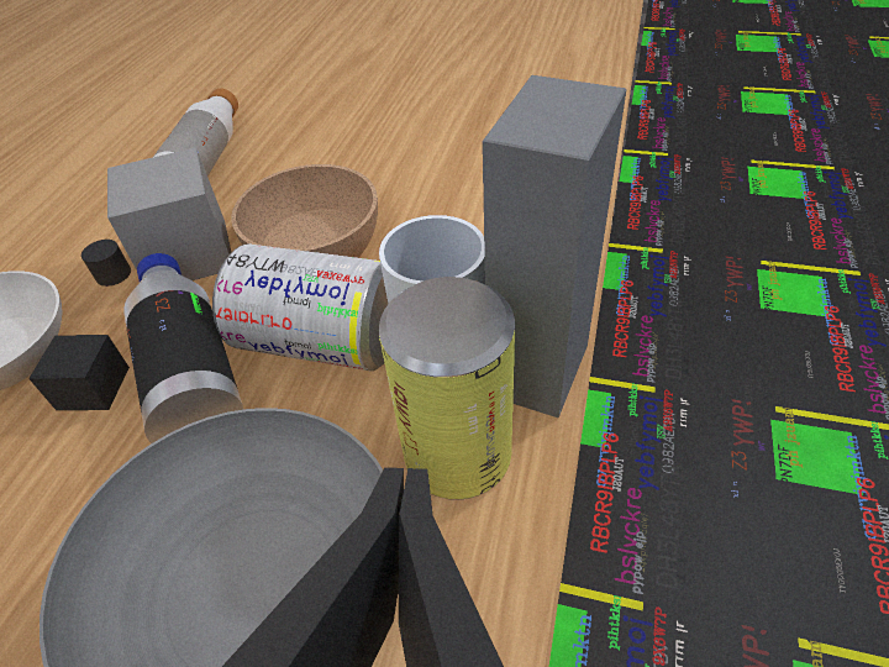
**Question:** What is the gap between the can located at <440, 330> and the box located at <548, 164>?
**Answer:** 16 mm.

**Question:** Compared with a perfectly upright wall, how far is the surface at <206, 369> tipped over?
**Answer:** 52°.

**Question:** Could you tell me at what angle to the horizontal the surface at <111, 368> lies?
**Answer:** 90°.

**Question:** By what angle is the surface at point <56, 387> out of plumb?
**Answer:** 0°.

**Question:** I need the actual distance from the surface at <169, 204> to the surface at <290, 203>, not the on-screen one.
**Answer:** 120 mm.

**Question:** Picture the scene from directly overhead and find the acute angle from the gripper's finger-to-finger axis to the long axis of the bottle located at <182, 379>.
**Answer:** 63°.

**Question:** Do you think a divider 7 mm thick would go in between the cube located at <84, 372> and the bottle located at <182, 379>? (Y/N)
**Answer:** Y.

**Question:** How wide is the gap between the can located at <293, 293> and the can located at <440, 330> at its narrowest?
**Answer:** 42 mm.

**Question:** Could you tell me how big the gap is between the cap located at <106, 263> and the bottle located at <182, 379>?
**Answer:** 44 mm.

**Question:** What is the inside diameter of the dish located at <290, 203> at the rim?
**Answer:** 111 mm.

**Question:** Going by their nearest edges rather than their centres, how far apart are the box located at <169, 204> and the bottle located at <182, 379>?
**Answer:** 10 mm.

